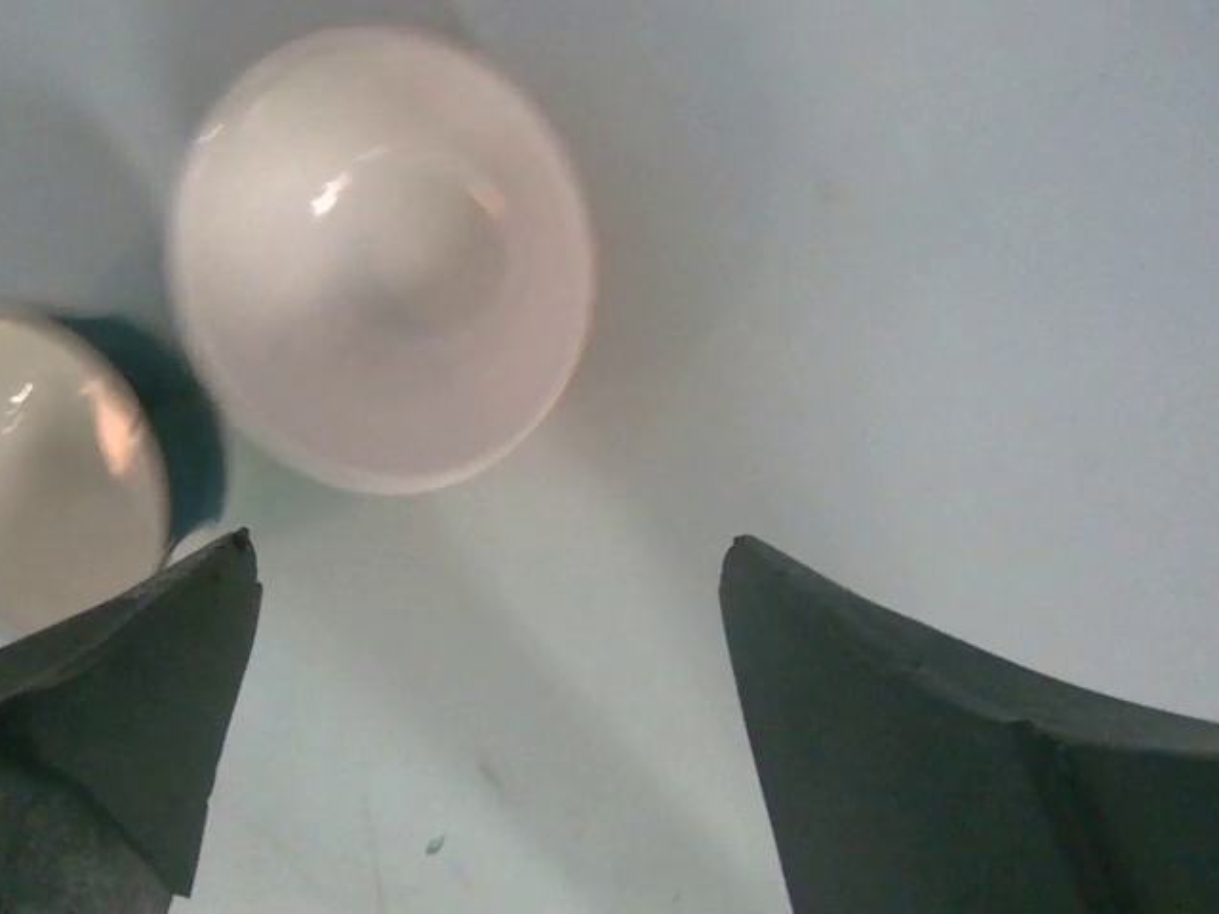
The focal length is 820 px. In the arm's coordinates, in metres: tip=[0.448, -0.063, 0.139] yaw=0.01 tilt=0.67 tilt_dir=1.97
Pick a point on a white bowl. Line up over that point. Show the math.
White bowl: at (385, 256)
Going straight down, the gripper lands at: (602, 404)
Gap right in the image ≈ -0.073 m
Gap up in the image ≈ 0.047 m
Image right, in the arm's axes = (cos(yaw), sin(yaw)) = (cos(0.01), sin(0.01)) = (1.000, 0.010)
Image up, in the arm's axes = (-sin(yaw), cos(yaw)) = (-0.010, 1.000)
Move = gap right · image right + gap up · image up = -0.073 · (1.000, 0.010) + 0.047 · (-0.010, 1.000) = (-0.073, 0.046) m
New position = tip + move = (0.448, -0.063) + (-0.073, 0.046) = (0.375, -0.017) m
Length of the move = √((-0.073)² + 0.046²) = 0.086 m
Lined up already (within 0.02 m)? 0.086 ≥ 0.02, so no
